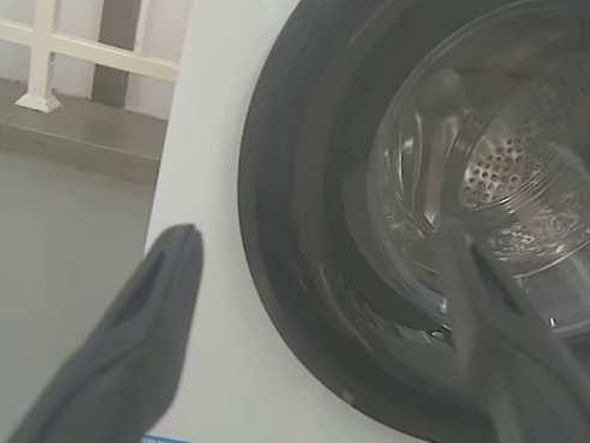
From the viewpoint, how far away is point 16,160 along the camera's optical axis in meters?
1.258

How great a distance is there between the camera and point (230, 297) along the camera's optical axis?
0.497 meters

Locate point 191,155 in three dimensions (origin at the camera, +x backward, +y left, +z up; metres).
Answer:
(-0.443, 0.075, 0.049)

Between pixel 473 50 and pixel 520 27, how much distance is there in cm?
3.7

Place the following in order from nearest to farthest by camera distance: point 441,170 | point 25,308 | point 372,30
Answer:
point 372,30, point 441,170, point 25,308

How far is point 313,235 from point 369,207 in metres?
0.055

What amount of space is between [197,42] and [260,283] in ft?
0.596

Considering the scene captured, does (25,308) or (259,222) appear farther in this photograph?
(25,308)

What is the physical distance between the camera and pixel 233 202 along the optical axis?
0.456 metres

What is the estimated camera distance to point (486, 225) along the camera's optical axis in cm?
50.6

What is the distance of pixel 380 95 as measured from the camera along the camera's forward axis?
1.379 ft

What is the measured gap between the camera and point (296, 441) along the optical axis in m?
0.568

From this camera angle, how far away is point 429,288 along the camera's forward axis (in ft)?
1.699

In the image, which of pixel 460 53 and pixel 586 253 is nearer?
pixel 460 53

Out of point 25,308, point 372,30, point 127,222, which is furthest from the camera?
point 127,222

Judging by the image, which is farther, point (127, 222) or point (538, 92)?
point (127, 222)

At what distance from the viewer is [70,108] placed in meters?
1.365

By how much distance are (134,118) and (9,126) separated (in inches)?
10.49

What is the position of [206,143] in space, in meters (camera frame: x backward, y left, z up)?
(-0.438, 0.064, 0.057)

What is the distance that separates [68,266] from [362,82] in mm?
728

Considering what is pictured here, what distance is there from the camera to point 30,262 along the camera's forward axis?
0.979 meters

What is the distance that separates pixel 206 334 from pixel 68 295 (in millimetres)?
493

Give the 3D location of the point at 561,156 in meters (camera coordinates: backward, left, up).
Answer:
(-0.481, -0.223, 0.053)
